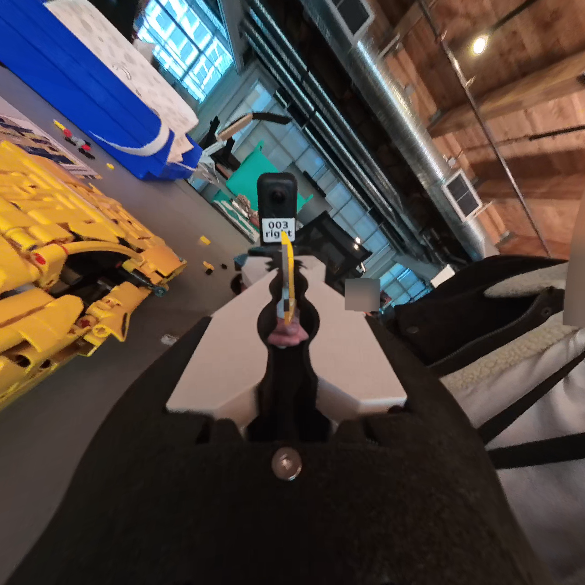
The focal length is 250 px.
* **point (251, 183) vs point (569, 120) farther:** point (569, 120)
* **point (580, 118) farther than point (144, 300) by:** 2.08m
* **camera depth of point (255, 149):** 1.35m
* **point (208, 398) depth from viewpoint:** 0.07m
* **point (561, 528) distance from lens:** 0.17m
